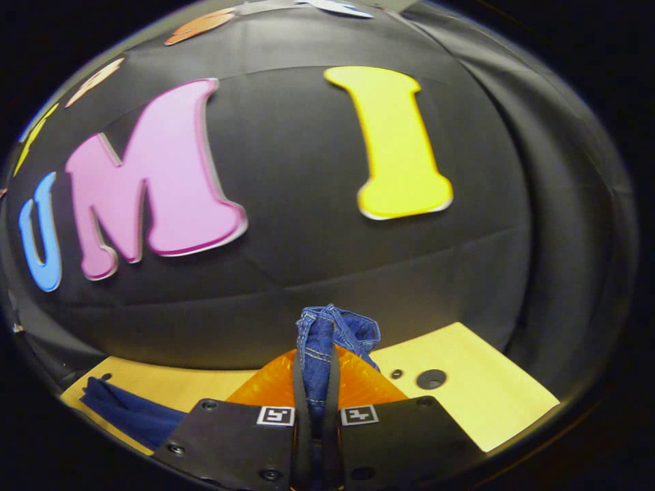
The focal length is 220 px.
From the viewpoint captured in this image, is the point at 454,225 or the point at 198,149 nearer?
the point at 198,149

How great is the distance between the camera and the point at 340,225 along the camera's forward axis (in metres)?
0.344

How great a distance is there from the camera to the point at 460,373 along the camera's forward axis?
325mm

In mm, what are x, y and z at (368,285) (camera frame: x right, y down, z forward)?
(74, 82, 386)

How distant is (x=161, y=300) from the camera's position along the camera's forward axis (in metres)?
0.314

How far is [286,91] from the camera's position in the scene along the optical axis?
26.5cm

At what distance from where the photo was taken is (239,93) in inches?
9.86

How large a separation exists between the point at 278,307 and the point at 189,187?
0.904ft

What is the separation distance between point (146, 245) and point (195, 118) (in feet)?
0.849

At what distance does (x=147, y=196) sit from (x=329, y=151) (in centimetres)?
31.1

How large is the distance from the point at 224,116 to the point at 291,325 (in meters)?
0.432

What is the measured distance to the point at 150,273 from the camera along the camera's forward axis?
0.972 ft

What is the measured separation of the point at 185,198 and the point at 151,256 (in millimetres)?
135

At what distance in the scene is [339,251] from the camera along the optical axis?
0.356 m

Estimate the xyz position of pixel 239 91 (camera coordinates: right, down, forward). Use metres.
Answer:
(-0.137, -0.288, 0.249)

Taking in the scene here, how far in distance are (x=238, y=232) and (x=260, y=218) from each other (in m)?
0.042

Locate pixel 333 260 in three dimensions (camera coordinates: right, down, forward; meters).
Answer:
(0.011, 0.027, 0.359)

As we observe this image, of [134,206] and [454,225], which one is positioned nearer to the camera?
[134,206]

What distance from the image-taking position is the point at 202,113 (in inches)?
9.82

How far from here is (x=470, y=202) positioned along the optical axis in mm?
388
